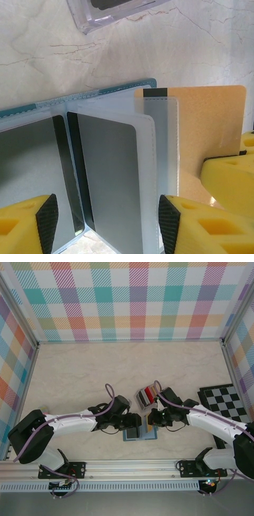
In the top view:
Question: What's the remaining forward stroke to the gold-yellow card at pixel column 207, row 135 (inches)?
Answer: about 1.0 inches

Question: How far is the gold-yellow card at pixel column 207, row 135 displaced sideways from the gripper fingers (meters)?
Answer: right by 0.051 meters

